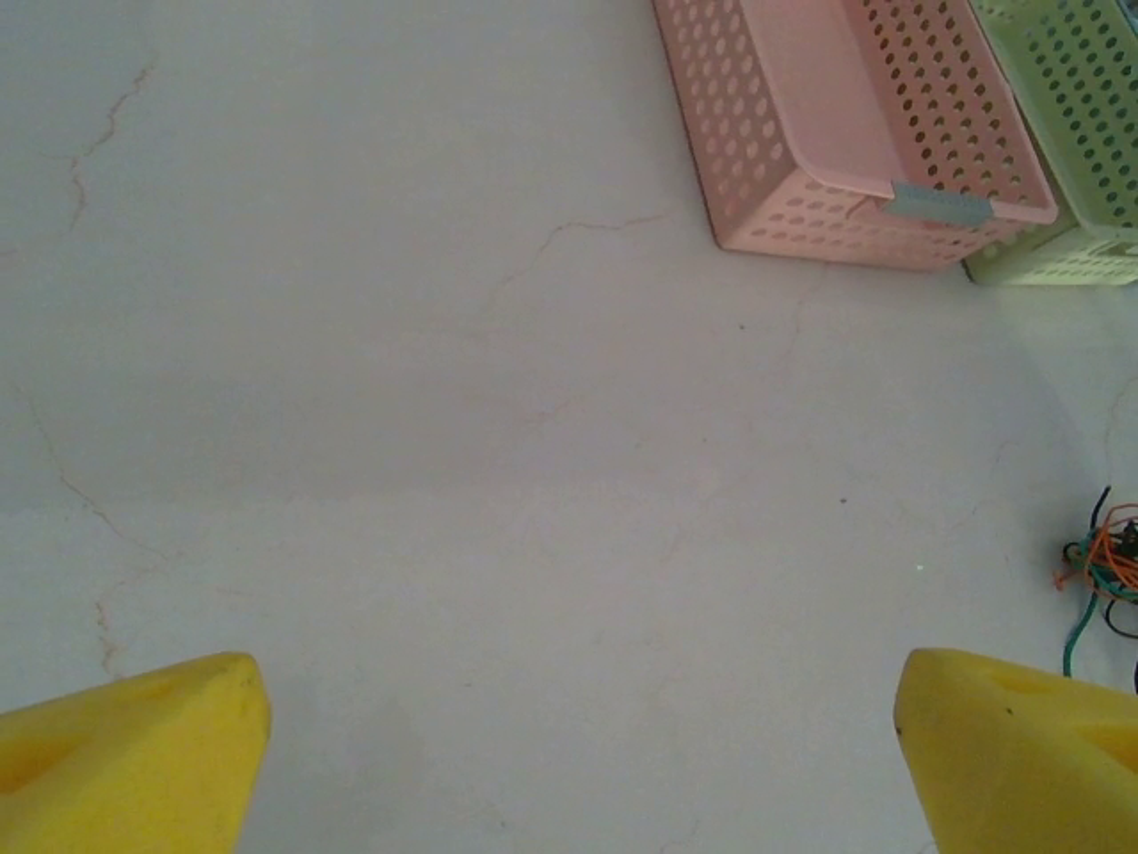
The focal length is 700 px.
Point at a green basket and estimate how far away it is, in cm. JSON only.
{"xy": [1069, 52], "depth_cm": 54.8}
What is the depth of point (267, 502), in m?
0.278
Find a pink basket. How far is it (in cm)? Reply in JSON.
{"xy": [859, 137], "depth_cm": 51.0}
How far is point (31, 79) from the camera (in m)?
0.303
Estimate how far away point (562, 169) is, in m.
0.397
